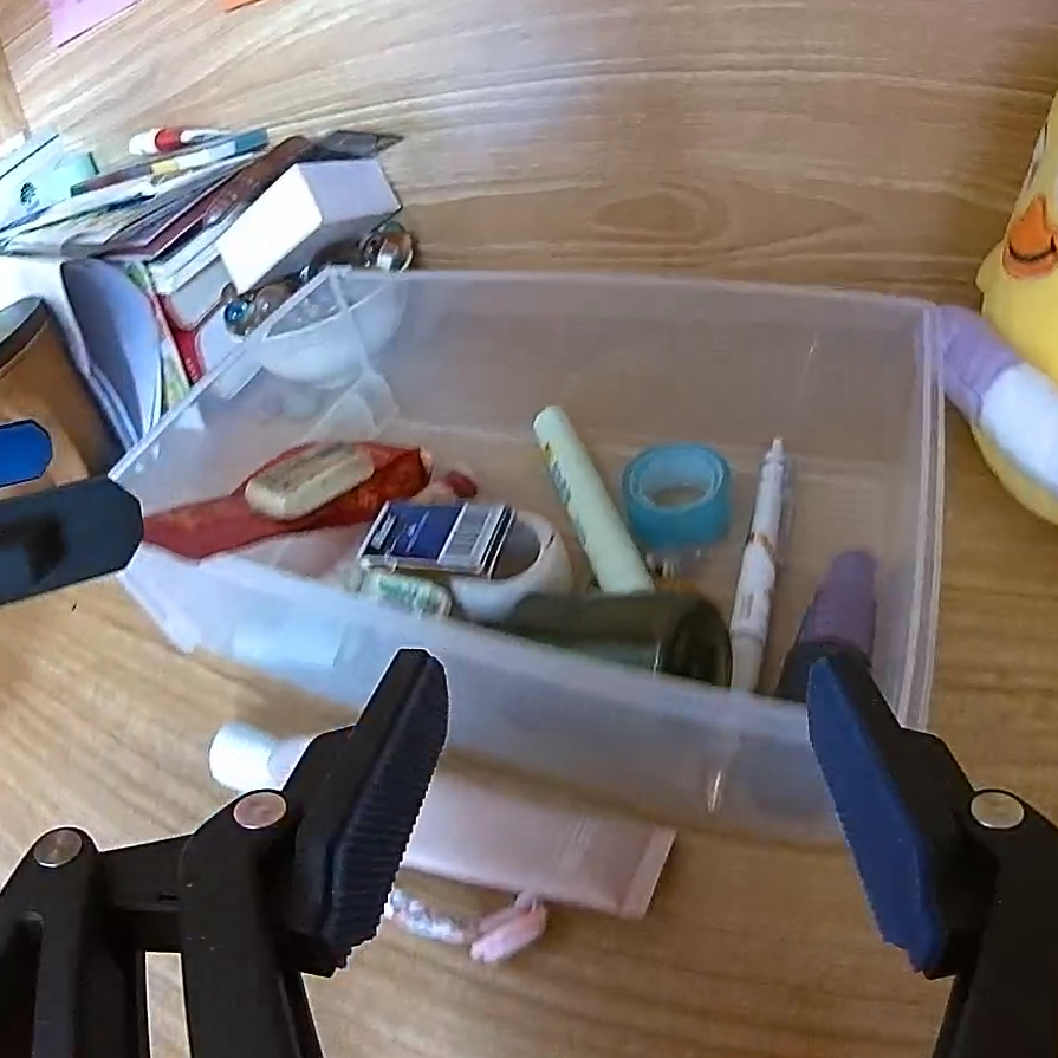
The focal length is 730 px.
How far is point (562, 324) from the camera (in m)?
0.277
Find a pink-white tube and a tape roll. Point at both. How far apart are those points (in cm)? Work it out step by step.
Pink-white tube: at (519, 844), depth ≈ 17.1 cm
Tape roll: at (679, 489), depth ≈ 26.4 cm
Gap in the image plane ≈ 10.2 cm
Depth gap = 26.4 - 17.1 = 9.3 cm
Distance = √(gap in the image plane² + depth gap²) = √(10.2² + 9.3²) = 13.8 cm
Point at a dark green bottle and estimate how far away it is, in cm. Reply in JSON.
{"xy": [637, 631], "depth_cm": 18.3}
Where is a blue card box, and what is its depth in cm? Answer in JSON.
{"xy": [442, 537], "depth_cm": 22.7}
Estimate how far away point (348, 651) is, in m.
0.180
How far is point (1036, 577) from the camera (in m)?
0.225
